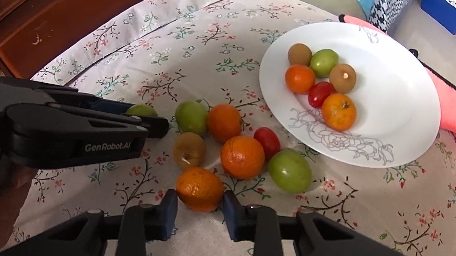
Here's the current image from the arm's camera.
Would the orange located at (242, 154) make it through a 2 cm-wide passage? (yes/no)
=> no
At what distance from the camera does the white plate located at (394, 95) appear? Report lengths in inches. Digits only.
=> 7.2
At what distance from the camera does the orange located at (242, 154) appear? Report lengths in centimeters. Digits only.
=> 16.5
